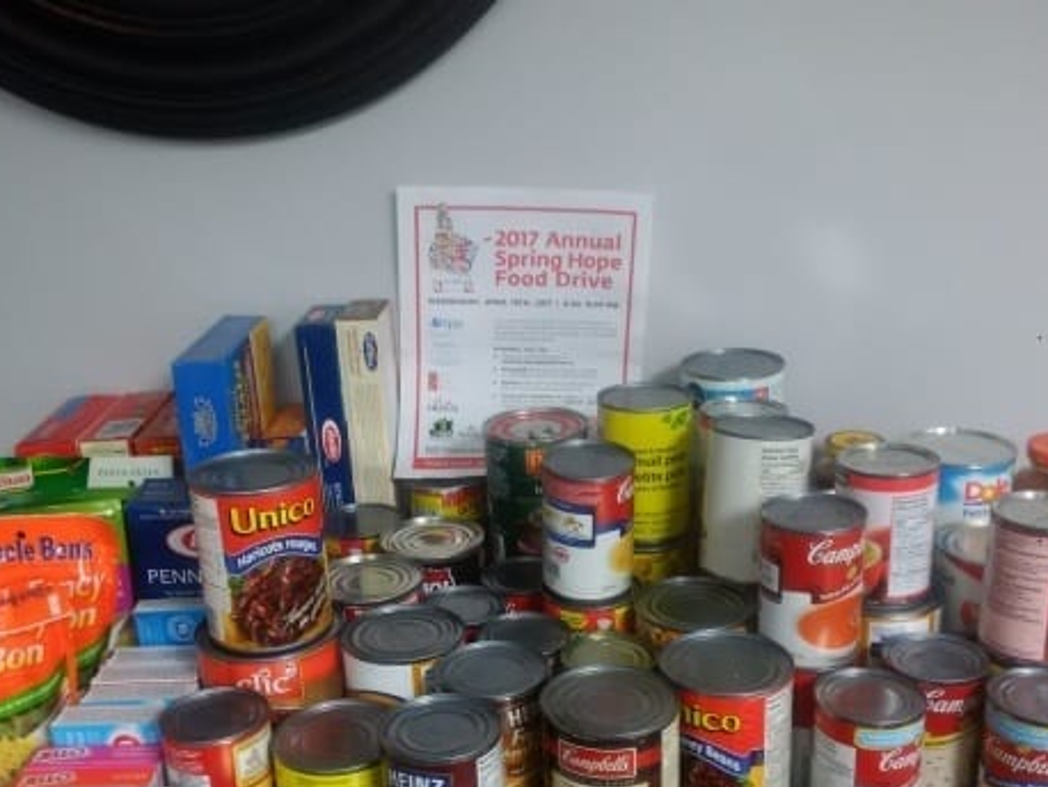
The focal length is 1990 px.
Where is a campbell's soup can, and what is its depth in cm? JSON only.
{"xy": [811, 577], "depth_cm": 124.9}
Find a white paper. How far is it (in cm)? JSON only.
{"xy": [511, 312], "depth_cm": 151.8}
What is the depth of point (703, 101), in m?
1.45
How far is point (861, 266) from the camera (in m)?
1.49
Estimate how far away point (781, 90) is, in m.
1.44
